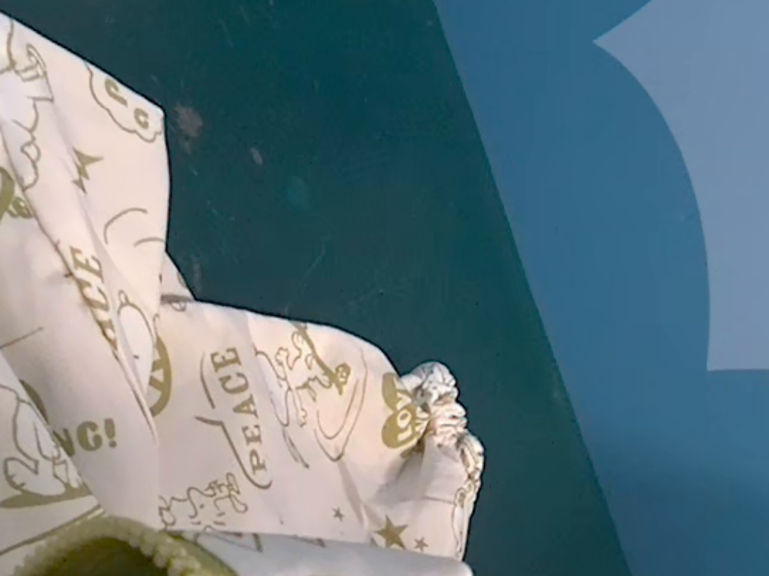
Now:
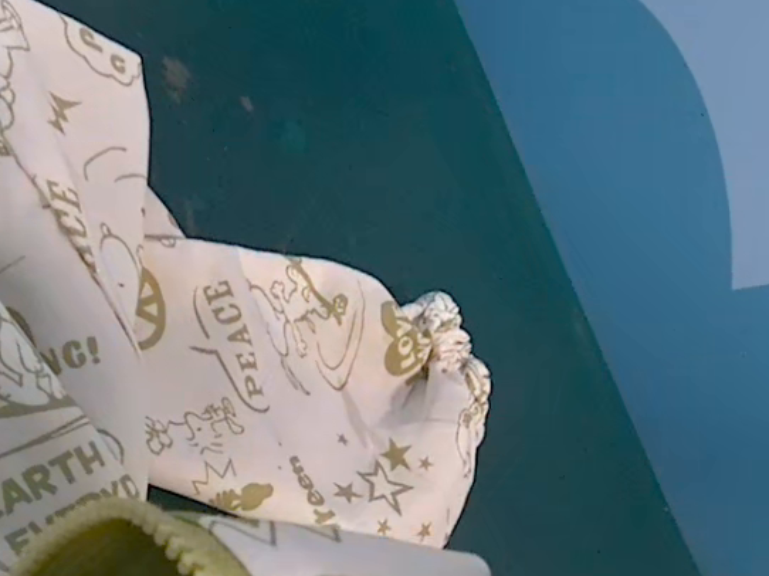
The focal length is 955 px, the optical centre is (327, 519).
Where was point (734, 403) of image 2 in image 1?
[702, 482]
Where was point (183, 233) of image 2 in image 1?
[193, 295]
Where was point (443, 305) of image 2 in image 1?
[440, 377]
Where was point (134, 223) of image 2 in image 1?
[150, 290]
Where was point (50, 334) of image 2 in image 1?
[65, 413]
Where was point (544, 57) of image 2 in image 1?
[538, 124]
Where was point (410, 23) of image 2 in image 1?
[412, 79]
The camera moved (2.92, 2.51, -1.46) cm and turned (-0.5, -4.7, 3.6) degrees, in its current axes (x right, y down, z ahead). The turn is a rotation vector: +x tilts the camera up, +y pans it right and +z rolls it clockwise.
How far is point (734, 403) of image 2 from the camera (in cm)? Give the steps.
Same point in image 1: (702, 482)
Lens distortion: small
Without the rotation = (702, 482) rotated by (0.5, 4.7, -3.6) degrees = (792, 445)
Shift in x = 792 - 734 = 58 px
Pixels from centre = 792 - 327 = 465 px
Depth = (focal length * move right - pixels from centre * move ahead) / shift = (955 * 2.92 - 465 * (-1.46)) / 58 = (2788.6 - (-678.9)) / 58 = 3467.5 / 58 = 59.8 cm
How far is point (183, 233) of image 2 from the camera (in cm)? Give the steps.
Same point in image 1: (193, 295)
Lens distortion: small, but non-square pixels can throw off triangulation
Depth ≈ 36.9 cm
